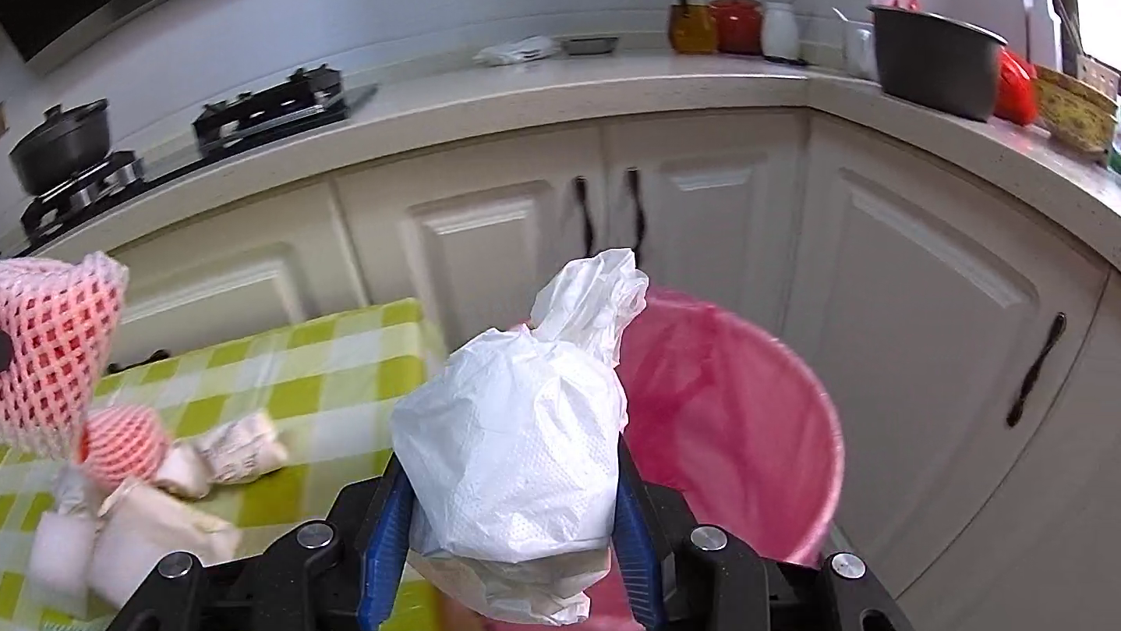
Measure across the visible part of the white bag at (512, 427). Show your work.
Actual span ~ 4.8 cm
Edges: (394, 411), (617, 442)
Span in pixels = sqrt((617 - 394)**2 + (442 - 411)**2) = 225 px
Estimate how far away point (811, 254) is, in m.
0.583
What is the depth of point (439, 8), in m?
0.840
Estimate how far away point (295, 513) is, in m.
0.306
